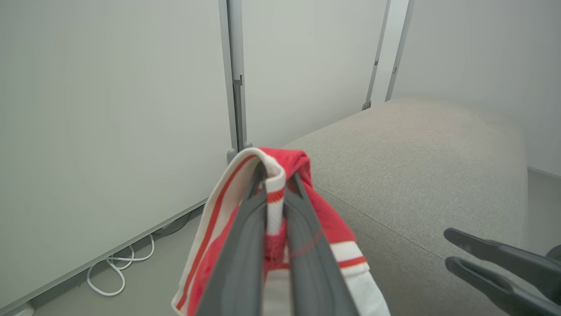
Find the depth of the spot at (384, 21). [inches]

50.1 inches

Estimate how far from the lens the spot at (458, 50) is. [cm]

105.8 centimetres

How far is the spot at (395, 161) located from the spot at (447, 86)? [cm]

99.9 centimetres

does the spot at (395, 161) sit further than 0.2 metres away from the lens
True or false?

true

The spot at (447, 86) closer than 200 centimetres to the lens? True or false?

true

